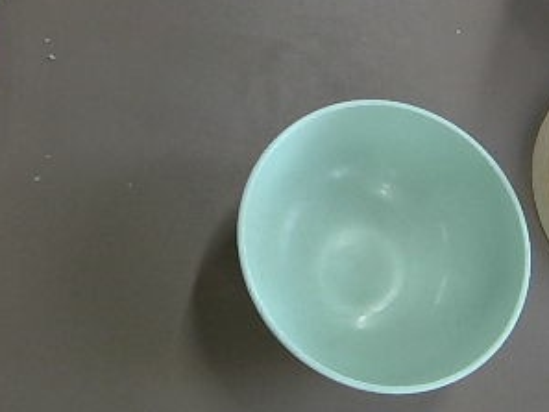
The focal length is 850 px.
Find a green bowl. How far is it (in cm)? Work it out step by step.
Location: (385, 244)
Opposite edges: (384, 102), (384, 392)
Span in the image = 392 - 102 = 290 px
Actual span ≈ 13.2 cm
Distance from the camera = focal length × actual span / span in the image = 850 × 13.2 / 290 = 38.7 cm
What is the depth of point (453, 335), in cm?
39.2
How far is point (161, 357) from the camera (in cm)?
41.0
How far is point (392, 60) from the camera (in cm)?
47.7
